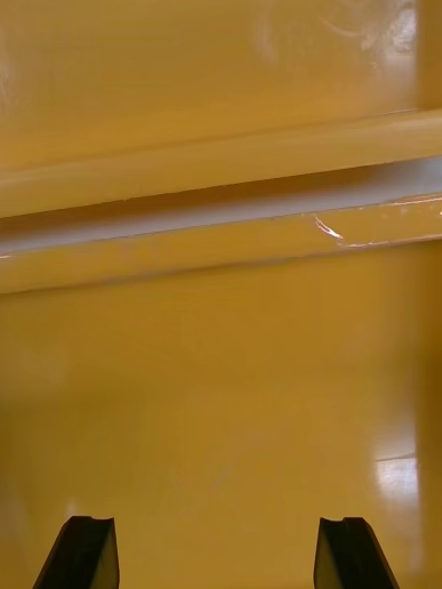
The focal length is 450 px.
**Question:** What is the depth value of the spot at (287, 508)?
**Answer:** About 0.270m.

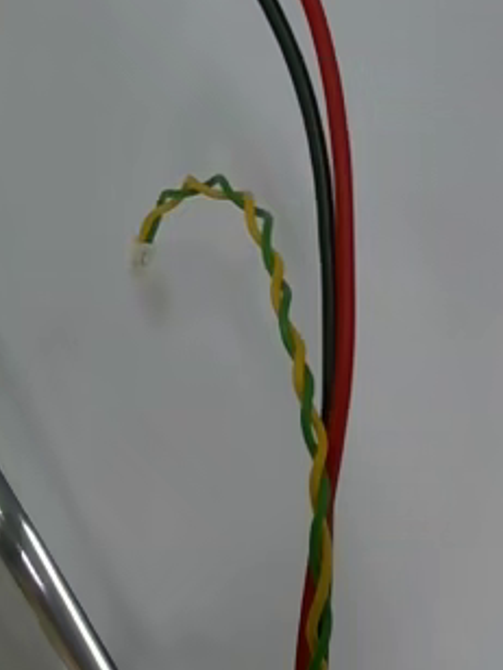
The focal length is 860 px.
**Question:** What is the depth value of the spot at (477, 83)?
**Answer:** About 0.134m.

